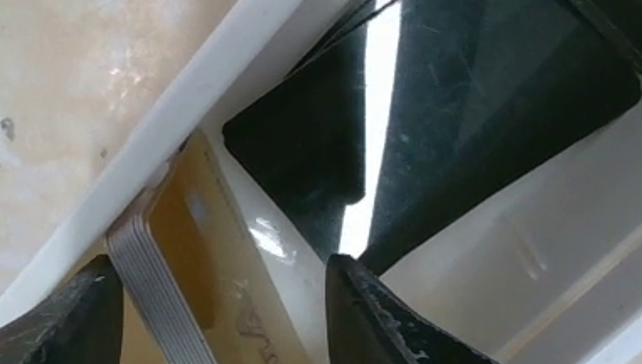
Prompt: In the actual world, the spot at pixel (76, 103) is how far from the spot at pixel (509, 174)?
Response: 110 millimeters.

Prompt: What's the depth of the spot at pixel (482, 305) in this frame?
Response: 177 millimeters.

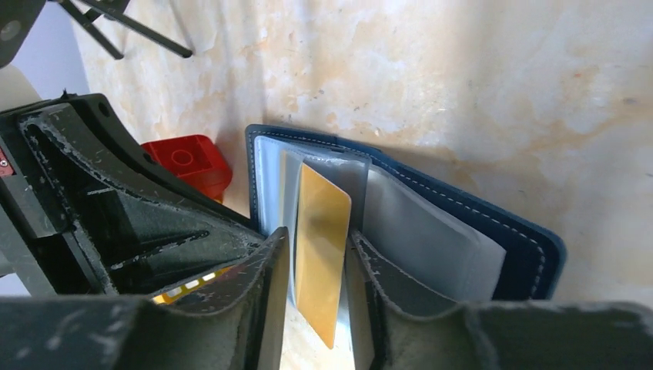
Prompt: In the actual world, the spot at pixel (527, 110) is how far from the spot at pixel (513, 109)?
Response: 4 millimeters.

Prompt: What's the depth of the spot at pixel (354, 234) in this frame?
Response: 129 millimeters.

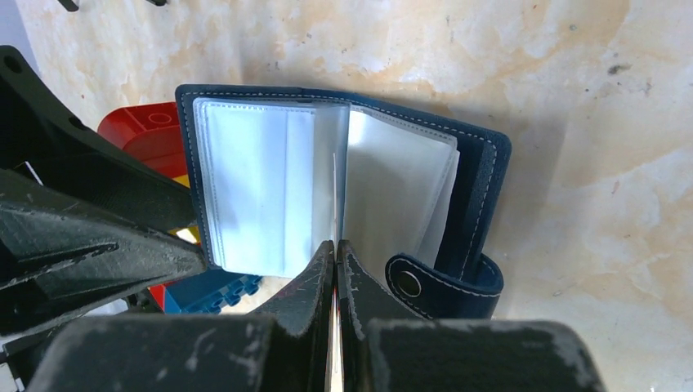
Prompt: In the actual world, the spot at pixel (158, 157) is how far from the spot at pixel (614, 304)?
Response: 245 millimeters.

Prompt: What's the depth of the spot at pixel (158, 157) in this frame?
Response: 226 millimeters.

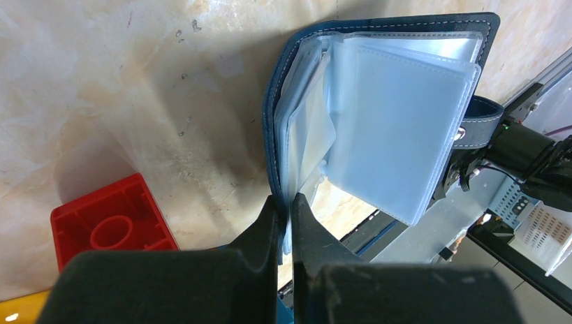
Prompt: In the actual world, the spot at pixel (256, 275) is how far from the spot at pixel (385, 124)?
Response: 121 millimeters.

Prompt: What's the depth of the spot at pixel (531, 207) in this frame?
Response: 685 millimeters.

